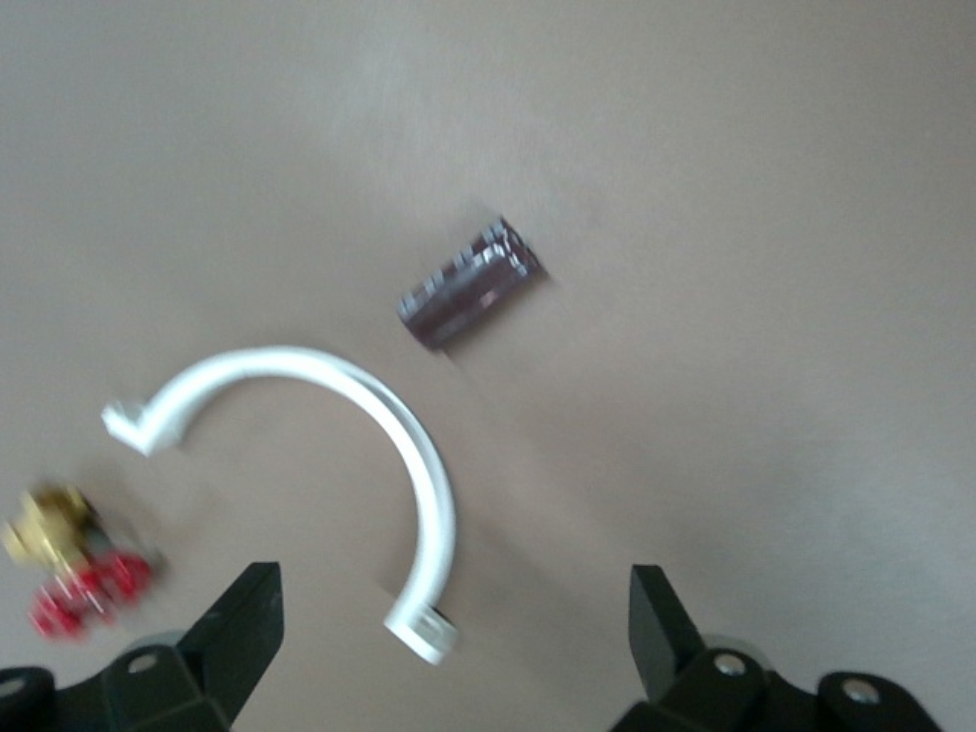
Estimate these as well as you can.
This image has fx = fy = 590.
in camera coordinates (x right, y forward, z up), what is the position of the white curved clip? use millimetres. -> -164, 285, -26
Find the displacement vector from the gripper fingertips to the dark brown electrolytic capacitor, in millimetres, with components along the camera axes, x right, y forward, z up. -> 6, 88, 104
